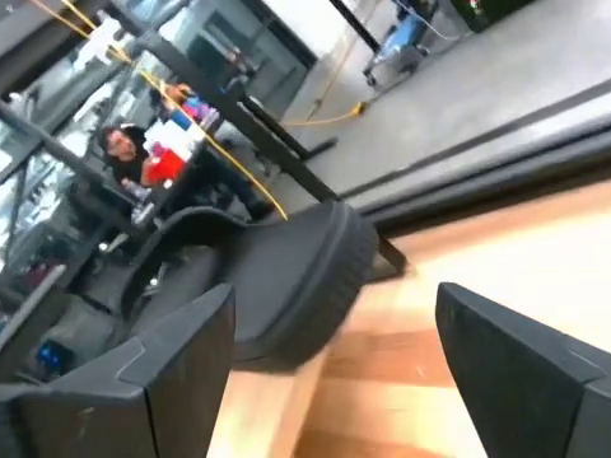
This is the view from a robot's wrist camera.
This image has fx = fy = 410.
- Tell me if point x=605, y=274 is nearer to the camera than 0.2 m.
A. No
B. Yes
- B.
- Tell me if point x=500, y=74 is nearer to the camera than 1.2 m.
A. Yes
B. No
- B.
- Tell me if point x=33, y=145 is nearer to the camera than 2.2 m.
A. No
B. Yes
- A.
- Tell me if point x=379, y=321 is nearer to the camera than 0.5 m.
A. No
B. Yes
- B.
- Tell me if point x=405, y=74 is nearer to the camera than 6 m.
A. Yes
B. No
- A.
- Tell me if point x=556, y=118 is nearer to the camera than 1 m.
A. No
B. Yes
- A.
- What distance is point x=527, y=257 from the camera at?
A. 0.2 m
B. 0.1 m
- A.
